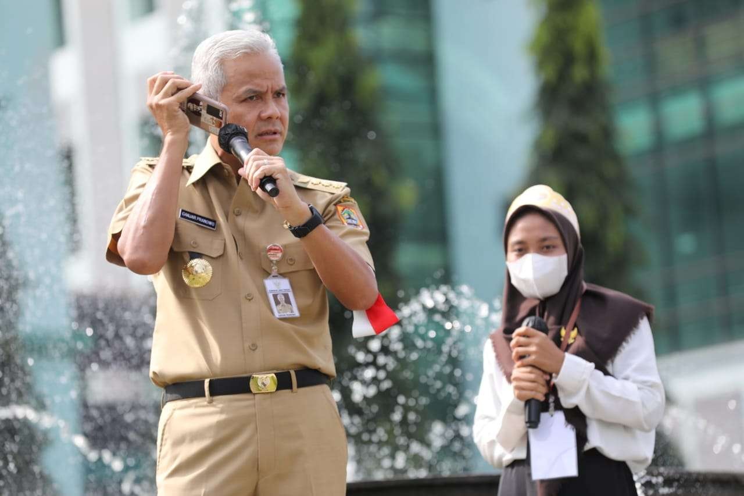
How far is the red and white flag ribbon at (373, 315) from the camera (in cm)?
502.3
